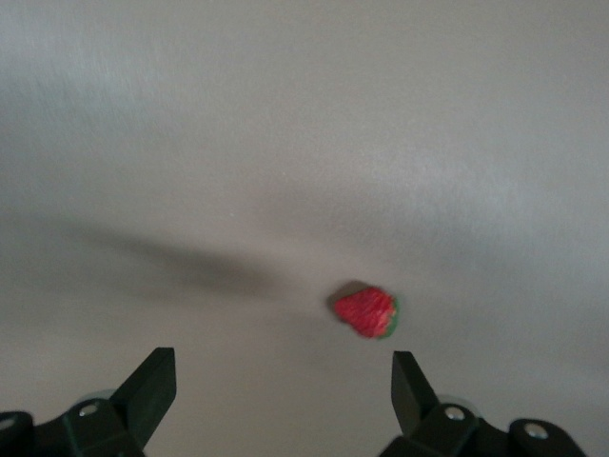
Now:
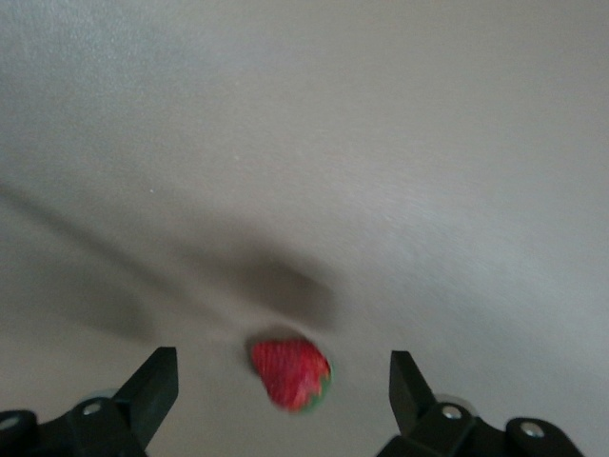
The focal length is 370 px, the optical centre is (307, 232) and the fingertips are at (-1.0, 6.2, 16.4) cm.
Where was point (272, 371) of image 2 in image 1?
[352, 314]
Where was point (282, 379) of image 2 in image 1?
[363, 318]
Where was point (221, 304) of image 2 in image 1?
[303, 272]
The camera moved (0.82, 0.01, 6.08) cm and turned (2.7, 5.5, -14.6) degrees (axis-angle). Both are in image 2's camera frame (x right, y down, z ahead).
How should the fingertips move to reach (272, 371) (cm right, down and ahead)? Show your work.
In image 1: (352, 314)
Lens distortion: small
With the camera's turn undone = (352, 314) rotated by (-2.7, -5.5, 14.6) degrees = (293, 336)
Shift in y = 336 - 371 = -35 px
Pixels from centre = 336 - 232 = 104 px
Depth = (focal length * move down - pixels from centre * move ahead) / shift = (370 * 0.01 - 104 * 6.08) / (-35) = (3.7 - 632.32) / (-35) = -628.62 / (-35) = 18.0 cm
Right of the camera = (x - centre x) * depth / focal length = (272 - 307) * 18.0 / 370 = -1.7 cm
Down from the camera = (y - centre y) * depth / focal length = (371 - 232) * 18.0 / 370 = 6.8 cm
From the fingertips = (right, down, depth) - fingertips = (-1.7, 6.8, 18.0) - (-1.0, 6.2, 16.4) = (-0.7, 0.6, 1.6) cm
Between the fingers? maybe
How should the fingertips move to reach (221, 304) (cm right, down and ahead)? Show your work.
In image 1: (303, 272)
Lens distortion: small
With the camera's turn undone = (303, 272) rotated by (-2.7, -5.5, 14.6) degrees = (255, 283)
Shift in x = 255 - 221 = 34 px
Pixels from centre = 255 - 307 = -52 px
Depth = (focal length * move right - pixels from centre * move ahead) / shift = (370 * 0.82 - (-52) * 6.08) / 34 = (303.4 - (-316.16)) / 34 = 619.56 / 34 = 18.2 cm
Right of the camera = (x - centre x) * depth / focal length = (221 - 307) * 18.2 / 370 = -4.2 cm
Down from the camera = (y - centre y) * depth / focal length = (304 - 232) * 18.2 / 370 = 3.5 cm
From the fingertips = (right, down, depth) - fingertips = (-4.2, 3.5, 18.2) - (-1.0, 6.2, 16.4) = (-3.2, -2.7, 1.8) cm
Between the fingers? no
